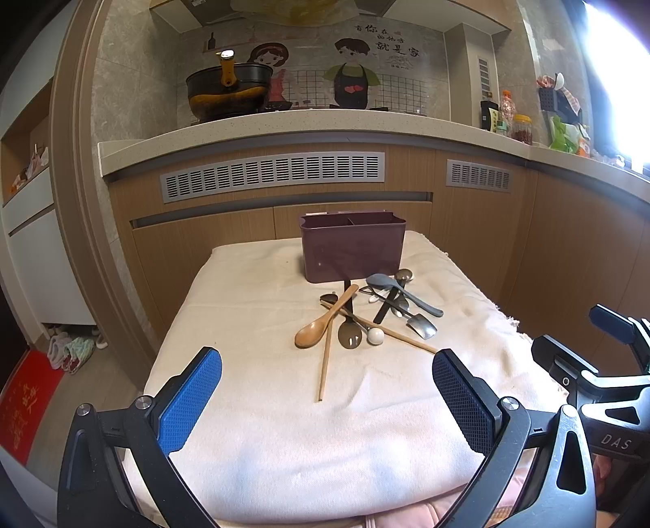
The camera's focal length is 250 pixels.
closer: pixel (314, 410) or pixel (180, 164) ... pixel (314, 410)
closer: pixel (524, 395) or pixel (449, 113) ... pixel (524, 395)
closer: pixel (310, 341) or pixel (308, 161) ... pixel (310, 341)
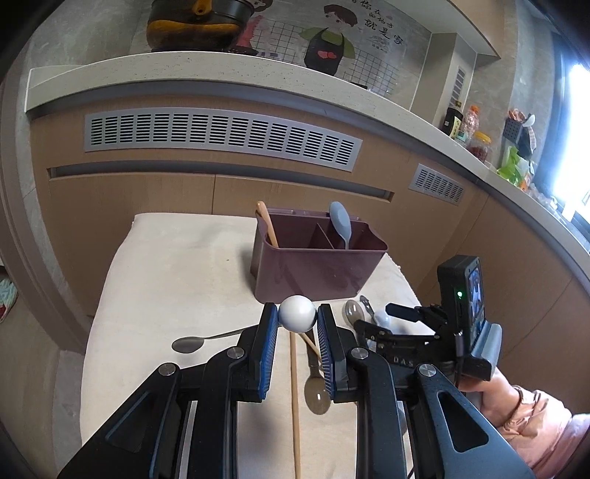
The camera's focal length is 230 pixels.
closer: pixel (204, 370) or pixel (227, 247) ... pixel (204, 370)
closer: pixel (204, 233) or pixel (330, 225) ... pixel (330, 225)
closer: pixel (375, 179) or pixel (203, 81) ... pixel (203, 81)
